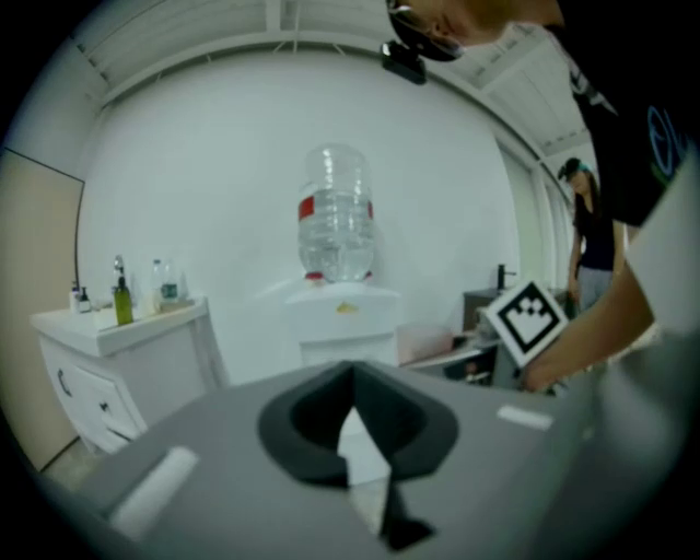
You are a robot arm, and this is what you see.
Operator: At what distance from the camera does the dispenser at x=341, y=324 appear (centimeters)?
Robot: 38.1 cm
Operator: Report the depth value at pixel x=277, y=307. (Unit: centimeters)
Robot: 67.3 cm
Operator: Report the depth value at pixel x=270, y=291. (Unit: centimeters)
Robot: 66.6 cm
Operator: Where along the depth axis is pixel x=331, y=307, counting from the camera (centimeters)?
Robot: 37.5 cm
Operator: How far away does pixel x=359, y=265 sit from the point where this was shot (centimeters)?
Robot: 48.3 cm
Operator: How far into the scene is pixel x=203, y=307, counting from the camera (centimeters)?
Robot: 57.2 cm
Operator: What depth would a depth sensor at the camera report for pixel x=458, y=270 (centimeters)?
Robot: 91.0 cm
